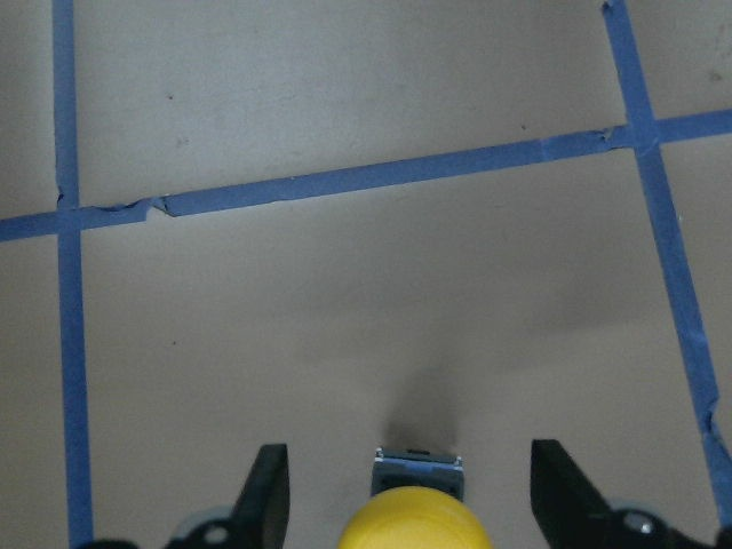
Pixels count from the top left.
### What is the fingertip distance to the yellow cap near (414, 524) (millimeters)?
31mm

